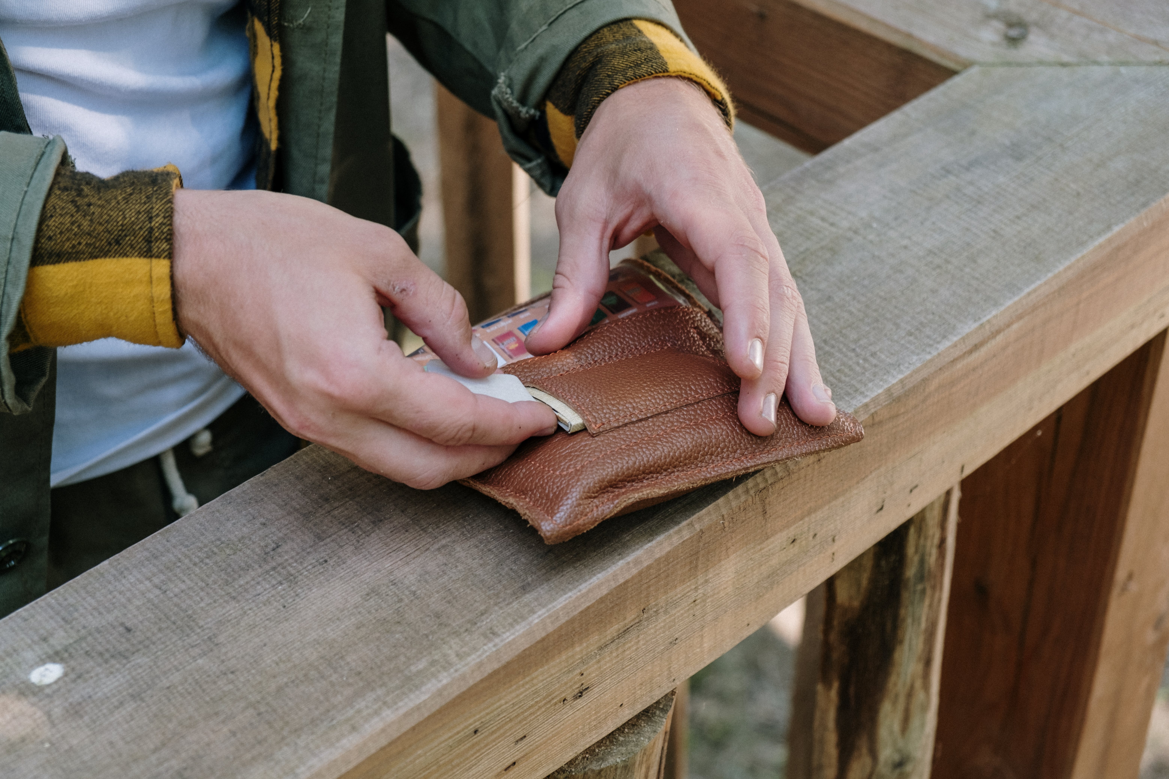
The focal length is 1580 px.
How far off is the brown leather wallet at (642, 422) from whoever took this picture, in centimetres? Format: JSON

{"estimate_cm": 63.4}

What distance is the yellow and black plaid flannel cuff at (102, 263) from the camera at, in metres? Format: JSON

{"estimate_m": 0.603}

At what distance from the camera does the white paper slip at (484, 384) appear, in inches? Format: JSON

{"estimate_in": 25.4}

